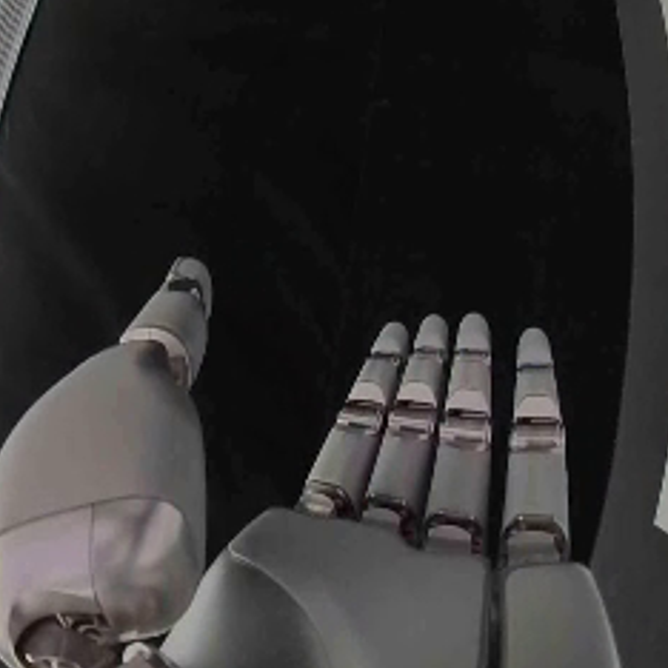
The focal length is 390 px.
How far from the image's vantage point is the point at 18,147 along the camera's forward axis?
0.887 metres

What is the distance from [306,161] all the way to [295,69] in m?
0.146

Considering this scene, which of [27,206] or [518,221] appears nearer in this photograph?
[518,221]

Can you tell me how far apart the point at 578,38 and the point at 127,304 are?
2.855 feet

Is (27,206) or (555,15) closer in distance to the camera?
(555,15)

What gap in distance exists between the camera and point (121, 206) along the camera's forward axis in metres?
0.703

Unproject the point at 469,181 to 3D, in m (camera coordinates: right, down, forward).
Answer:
(0.197, -0.171, 0.524)

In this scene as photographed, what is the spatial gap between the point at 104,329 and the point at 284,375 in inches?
16.00

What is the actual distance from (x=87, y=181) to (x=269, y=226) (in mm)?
517

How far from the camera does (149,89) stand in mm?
706

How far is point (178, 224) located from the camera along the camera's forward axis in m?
0.649

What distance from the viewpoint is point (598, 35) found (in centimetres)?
46.4

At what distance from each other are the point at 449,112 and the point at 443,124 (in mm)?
17

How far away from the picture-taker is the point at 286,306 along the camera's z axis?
586 millimetres

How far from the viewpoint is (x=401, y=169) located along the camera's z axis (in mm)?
541

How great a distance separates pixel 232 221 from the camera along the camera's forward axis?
24.06 inches

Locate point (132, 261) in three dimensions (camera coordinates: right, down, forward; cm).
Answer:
(-38.9, -11.0, 68.0)

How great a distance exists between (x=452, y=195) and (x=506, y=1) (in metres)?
0.271

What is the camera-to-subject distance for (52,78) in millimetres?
859

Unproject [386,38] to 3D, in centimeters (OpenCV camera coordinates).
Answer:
(9.3, -37.0, 54.2)

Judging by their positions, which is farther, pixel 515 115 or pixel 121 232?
pixel 121 232
